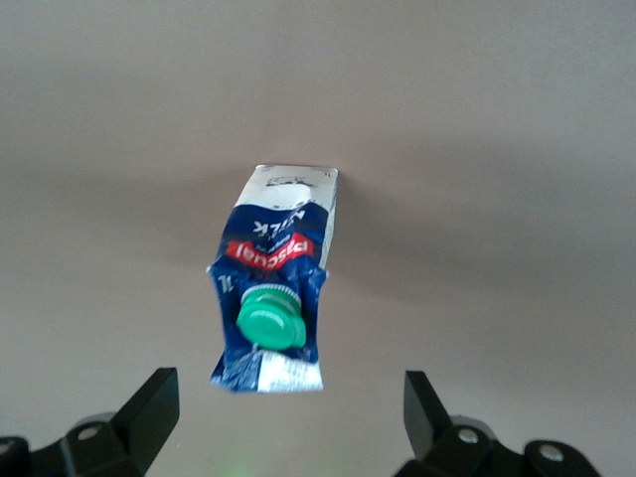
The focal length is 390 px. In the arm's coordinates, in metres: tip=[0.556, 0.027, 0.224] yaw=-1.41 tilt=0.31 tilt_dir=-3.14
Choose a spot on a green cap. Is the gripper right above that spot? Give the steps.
Green cap: at (270, 322)
Where the gripper would land: (301, 333)
Error right in the image ~ -0.015 m
Error up in the image ~ 0.007 m
Image right, in the arm's axes = (cos(yaw), sin(yaw)) = (cos(-1.41), sin(-1.41)) = (0.160, -0.987)
Image up, in the arm's axes = (-sin(yaw), cos(yaw)) = (0.987, 0.160)
Move = error right * image right + error up * image up = -0.015 * (0.160, -0.987) + 0.007 * (0.987, 0.160) = (0.005, 0.016) m
Goal = tip + move = (0.556, 0.027) + (0.005, 0.016) = (0.561, 0.043) m
Length of the move = sqrt(0.005**2 + 0.016**2) = 0.017 m
Lined up (within 0.02 m)? 0.017 < 0.02, so yes
